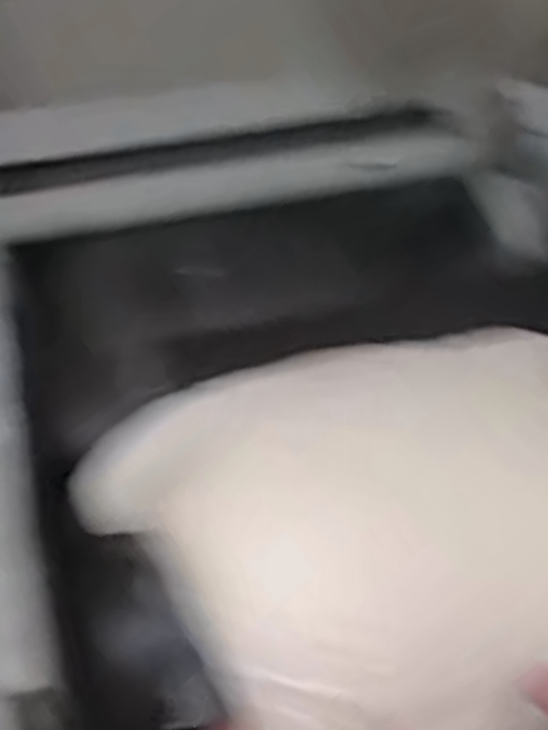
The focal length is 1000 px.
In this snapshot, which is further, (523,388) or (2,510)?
(523,388)

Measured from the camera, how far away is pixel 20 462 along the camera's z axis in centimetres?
51.0

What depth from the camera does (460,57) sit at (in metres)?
1.148

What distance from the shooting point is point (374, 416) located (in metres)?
0.551

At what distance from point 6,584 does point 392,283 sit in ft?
1.588

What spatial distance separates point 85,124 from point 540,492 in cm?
74.2

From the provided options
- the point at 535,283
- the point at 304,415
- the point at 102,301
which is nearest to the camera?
the point at 304,415

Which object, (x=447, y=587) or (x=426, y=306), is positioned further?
(x=426, y=306)

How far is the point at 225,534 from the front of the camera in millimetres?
515

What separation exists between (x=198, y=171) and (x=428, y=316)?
0.291 m

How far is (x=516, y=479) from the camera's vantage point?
55.0 centimetres

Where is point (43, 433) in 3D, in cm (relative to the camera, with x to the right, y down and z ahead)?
(-13.4, 4.1, 60.1)

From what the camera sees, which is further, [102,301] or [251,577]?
[102,301]

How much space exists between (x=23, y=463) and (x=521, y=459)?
0.267m

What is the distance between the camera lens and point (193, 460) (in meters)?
0.527

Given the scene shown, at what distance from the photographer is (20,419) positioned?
0.526 meters

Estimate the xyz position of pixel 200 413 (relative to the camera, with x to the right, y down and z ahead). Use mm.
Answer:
(-40, 27, 554)

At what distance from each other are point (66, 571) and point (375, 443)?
184 millimetres

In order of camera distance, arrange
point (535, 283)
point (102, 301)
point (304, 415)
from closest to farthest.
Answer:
1. point (304, 415)
2. point (535, 283)
3. point (102, 301)

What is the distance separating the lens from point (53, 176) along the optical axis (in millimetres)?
997

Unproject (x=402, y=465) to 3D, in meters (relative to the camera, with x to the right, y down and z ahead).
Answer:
(0.071, 0.055, 0.545)

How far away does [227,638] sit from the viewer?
508 mm

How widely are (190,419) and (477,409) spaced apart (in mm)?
161
